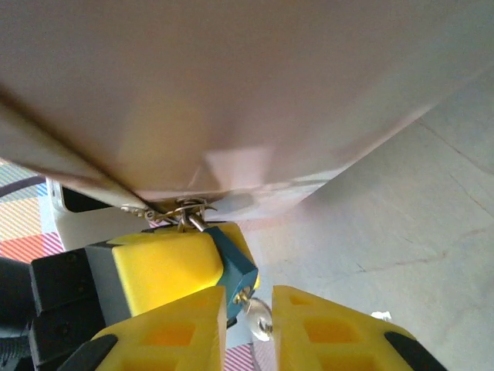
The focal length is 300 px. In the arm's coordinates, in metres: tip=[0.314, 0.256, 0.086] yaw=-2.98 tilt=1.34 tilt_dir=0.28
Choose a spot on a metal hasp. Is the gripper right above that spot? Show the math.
Metal hasp: pixel (189, 210)
Spot straight below the gripper: (457, 255)
Gap right in the picture: about -0.040 m
Gap up in the picture: about 0.009 m
Picture right, in the arm's axes = (cos(yaw), sin(yaw)) = (cos(-2.98), sin(-2.98)) = (-0.987, -0.161)
Picture up, in the arm's axes = (-sin(yaw), cos(yaw)) = (0.161, -0.987)
Move = gap right * picture right + gap up * picture up = -0.040 * (-0.987, -0.161) + 0.009 * (0.161, -0.987) = (0.041, -0.002) m
New position = tip + move = (0.314, 0.256) + (0.041, -0.002) = (0.355, 0.254) m
Distance to move = sqrt(0.041^2 + (-0.002)^2) = 0.041 m
Lined up (within 0.02 m)? 0.041 >= 0.02, so no
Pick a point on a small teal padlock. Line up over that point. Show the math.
Small teal padlock: pixel (234, 263)
Spot straight below the gripper: (457, 255)
Gap right in the picture: about -0.015 m
Gap up in the picture: about 0.001 m
Picture right, in the arm's axes = (cos(yaw), sin(yaw)) = (cos(-2.98), sin(-2.98)) = (-0.987, -0.161)
Picture up, in the arm's axes = (-sin(yaw), cos(yaw)) = (0.161, -0.987)
Move = gap right * picture right + gap up * picture up = -0.015 * (-0.987, -0.161) + 0.001 * (0.161, -0.987) = (0.015, 0.001) m
New position = tip + move = (0.314, 0.256) + (0.015, 0.001) = (0.329, 0.257) m
Distance to move = sqrt(0.015^2 + 0.001^2) = 0.015 m
Lined up already (within 0.02 m)? 0.015 < 0.02, so yes
